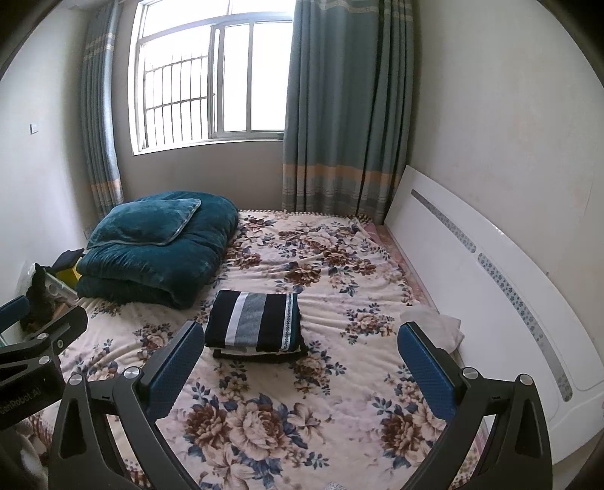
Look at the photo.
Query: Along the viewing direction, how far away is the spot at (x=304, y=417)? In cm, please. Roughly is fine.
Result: 56 centimeters
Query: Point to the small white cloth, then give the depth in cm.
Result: (x=434, y=326), 81 centimeters
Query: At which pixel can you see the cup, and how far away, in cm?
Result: no cup visible
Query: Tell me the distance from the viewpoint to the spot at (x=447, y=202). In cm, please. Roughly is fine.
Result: 102 centimeters
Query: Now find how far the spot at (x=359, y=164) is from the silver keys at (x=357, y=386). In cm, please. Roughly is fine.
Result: no silver keys visible
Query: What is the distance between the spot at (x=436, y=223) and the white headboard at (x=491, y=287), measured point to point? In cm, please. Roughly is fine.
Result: 51 centimeters
